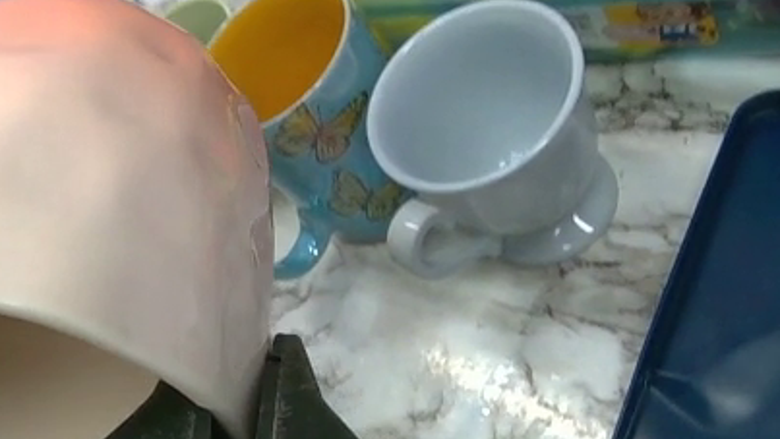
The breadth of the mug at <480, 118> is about 3 inches.
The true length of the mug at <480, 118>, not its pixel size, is 5 inches.
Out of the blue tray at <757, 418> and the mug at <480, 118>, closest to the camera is the blue tray.
